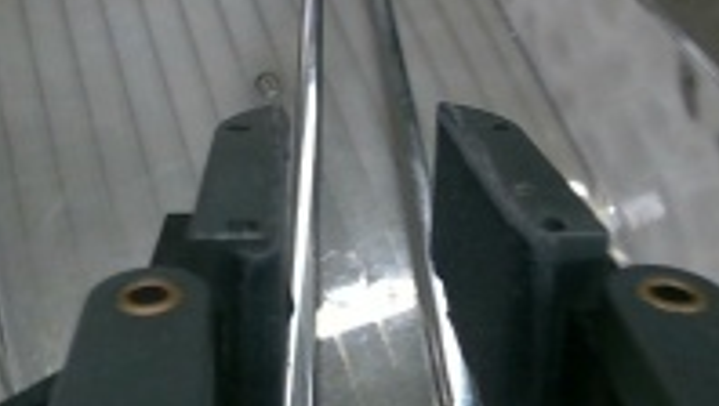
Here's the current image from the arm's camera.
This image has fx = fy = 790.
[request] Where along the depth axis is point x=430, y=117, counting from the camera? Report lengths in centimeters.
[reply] about 20.9cm
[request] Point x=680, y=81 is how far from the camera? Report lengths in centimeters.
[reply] about 17.2cm
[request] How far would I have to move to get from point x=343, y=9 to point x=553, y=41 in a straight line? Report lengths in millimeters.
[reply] about 58mm
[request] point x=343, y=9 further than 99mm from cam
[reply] yes
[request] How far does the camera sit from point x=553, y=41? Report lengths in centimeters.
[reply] about 20.9cm
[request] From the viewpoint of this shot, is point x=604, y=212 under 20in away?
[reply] yes
